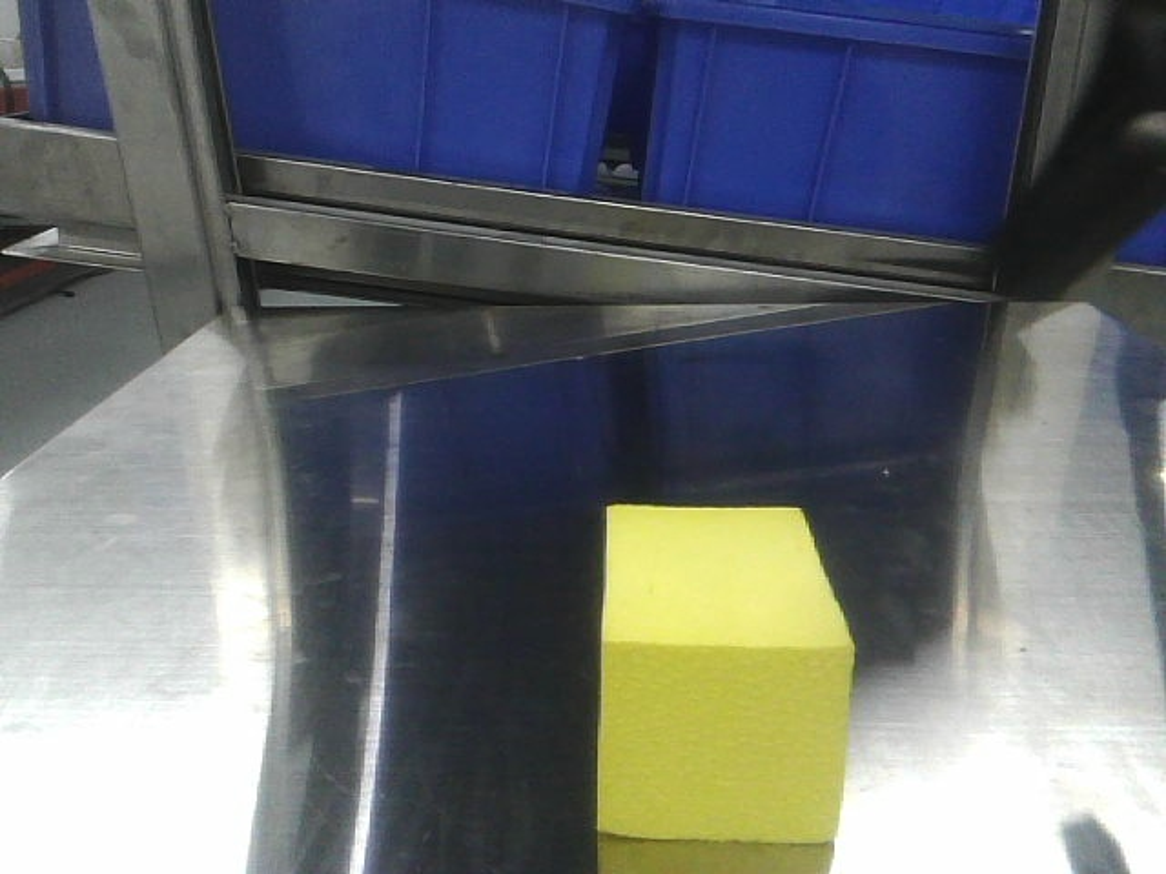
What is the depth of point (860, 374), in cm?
75.9
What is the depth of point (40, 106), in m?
0.717
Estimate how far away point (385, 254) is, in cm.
65.5
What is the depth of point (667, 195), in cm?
71.3
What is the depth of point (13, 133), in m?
0.670
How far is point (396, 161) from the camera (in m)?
0.711
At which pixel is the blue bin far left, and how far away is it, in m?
(68, 77), 0.708 m
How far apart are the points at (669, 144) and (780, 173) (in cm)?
9.0
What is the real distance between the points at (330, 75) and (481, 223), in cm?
16.1
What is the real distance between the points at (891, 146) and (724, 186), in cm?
13.0
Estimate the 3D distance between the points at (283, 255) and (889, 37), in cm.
47.1
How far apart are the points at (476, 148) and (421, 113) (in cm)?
4.8
